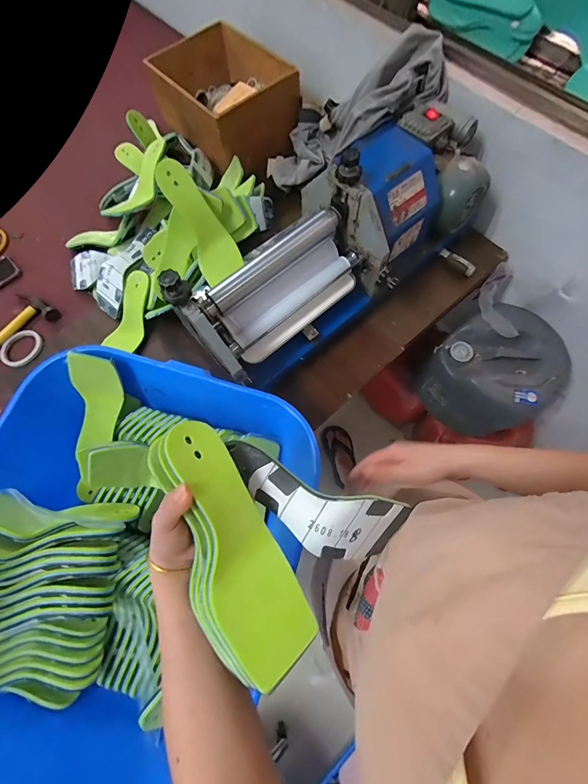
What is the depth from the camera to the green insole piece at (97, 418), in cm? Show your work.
Edges: (79, 352), (91, 502)
Real size across the view: about 25.5 cm
Size in the image = sqrt((91 - 79)^2 + (502 - 352)^2) = 150 px
Focal length: about 330 px
Distance from the camera = focal length * real size / size in the image = 330 * 25.5 / 150 = 56.1 cm
